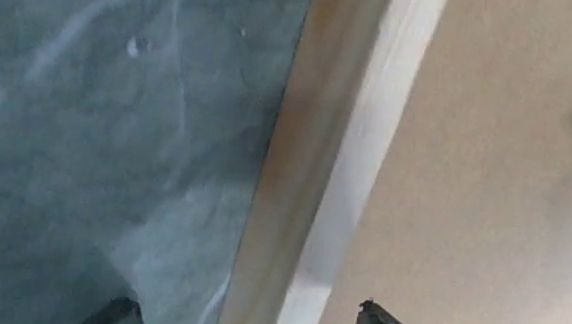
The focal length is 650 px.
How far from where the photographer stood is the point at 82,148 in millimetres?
118

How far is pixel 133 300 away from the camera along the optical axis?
0.451ft

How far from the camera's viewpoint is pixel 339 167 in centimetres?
13.3

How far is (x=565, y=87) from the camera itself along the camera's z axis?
18.8cm

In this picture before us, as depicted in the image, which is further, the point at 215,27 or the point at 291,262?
the point at 291,262

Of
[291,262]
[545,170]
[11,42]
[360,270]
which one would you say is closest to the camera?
[11,42]

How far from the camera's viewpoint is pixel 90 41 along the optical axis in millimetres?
109

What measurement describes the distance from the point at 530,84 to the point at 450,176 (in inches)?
1.26

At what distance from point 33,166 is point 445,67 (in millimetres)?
90

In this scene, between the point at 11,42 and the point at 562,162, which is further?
the point at 562,162

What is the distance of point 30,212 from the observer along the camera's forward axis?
11.9 cm

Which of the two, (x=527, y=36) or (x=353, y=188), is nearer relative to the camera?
(x=353, y=188)

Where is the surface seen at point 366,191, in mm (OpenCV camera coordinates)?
(18, 7, 146)

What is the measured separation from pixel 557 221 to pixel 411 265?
7.9 cm

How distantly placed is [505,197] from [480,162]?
0.096 feet

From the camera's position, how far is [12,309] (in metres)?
0.13

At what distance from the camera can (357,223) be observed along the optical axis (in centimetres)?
15.1

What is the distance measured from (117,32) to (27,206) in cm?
3.6

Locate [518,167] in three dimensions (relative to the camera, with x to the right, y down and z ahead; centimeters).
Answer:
(7.1, 0.2, 20.0)

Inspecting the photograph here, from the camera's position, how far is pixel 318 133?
13.4 centimetres

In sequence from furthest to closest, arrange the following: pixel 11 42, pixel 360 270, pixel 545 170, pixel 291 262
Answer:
pixel 545 170
pixel 360 270
pixel 291 262
pixel 11 42

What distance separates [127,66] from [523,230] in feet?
0.54

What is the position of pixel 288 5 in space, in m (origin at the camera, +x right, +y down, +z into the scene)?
(0.001, -0.030, 0.128)
